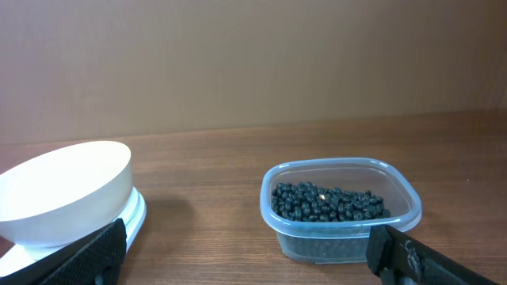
- Based on the wrist camera, what up or down move of the end effector aligns it with the scale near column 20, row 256?
1: 18.5 cm up
2: 18.5 cm down
- 2
- How much does the wrist need to advance for the fingertips to be even with the round plain white bowl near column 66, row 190?
1: 52.6 cm
2: 115.4 cm
3: 10.9 cm
4: 24.0 cm
- 4
- Say whether the arm needs to shift left or right to align with the scale.
1: left
2: right
- 1
- Along the approach axis, how far is the scale ahead of the jaws?
1: 6.9 cm
2: 32.7 cm
3: 15.0 cm
- 3
- how far left or right do the fingers have to go to be in line with the round plain white bowl
1: 27.6 cm to the left
2: 27.6 cm to the right
- 1
